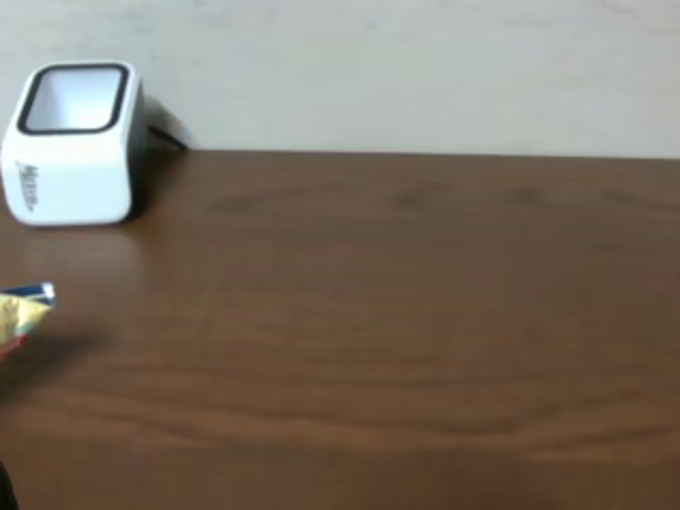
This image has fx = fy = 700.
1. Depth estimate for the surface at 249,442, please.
0.320 m
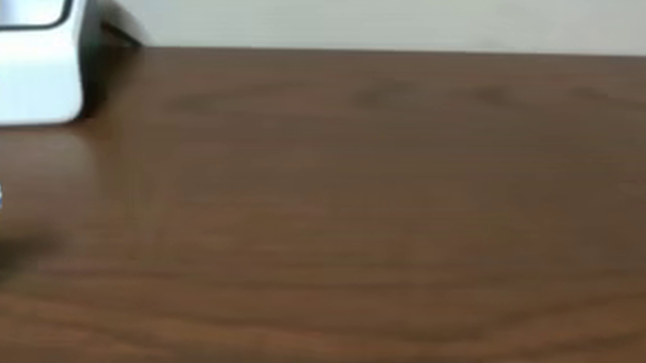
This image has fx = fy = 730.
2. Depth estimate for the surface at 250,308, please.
0.343 m
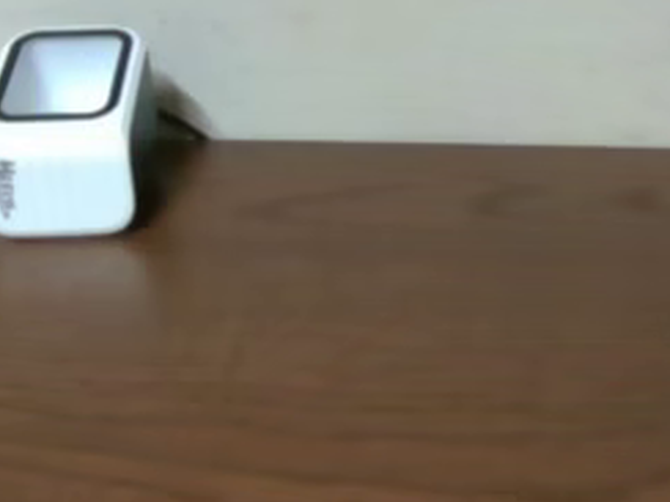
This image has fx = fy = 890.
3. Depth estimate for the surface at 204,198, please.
0.552 m
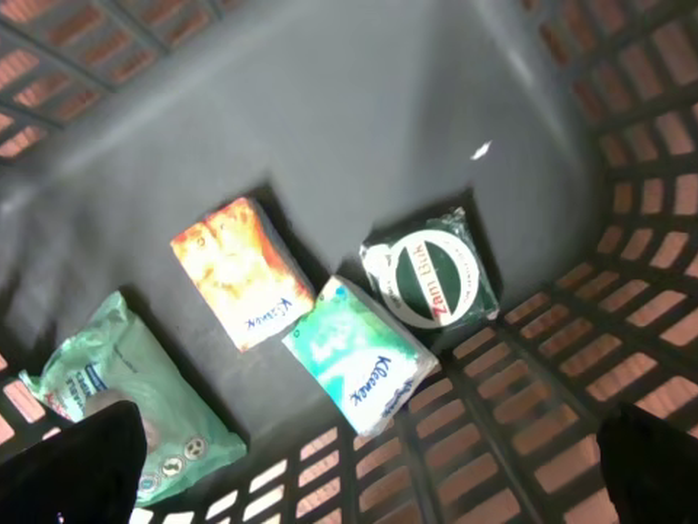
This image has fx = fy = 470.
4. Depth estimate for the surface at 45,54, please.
0.214 m
